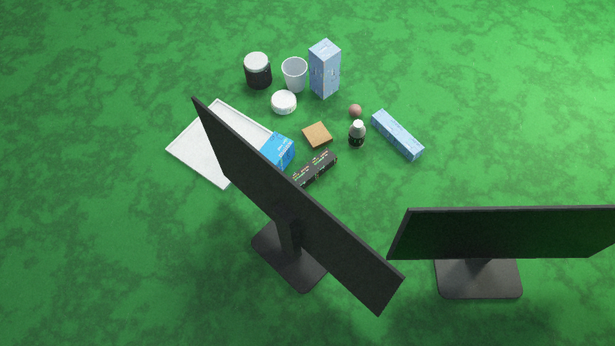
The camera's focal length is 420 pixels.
Let me know whether the box seen at (397, 135) is farther from the camera than 2.1 ft. -> Yep.
So how far away from us is the monitor seen at (299, 224) in this picture? No need to be exact. -> Approximately 3 ft.
How far away from the viewer does the jar seen at (257, 70) sit? No need to be exact. -> Approximately 4 ft.
Compare the spot at pixel (598, 170) with the spot at pixel (323, 257): which one is closer to the camera? -> The spot at pixel (323, 257).
distance from the monitor seen at (299, 224) to the jar seen at (257, 70)? No need to be exact. -> Approximately 2 ft.
What's the distance from my viewpoint to the spot at pixel (589, 78)? No need to be exact. -> Approximately 5 ft.
I want to know how far the spot at pixel (250, 128) is from the camera. No need to be exact. -> Approximately 5 ft.
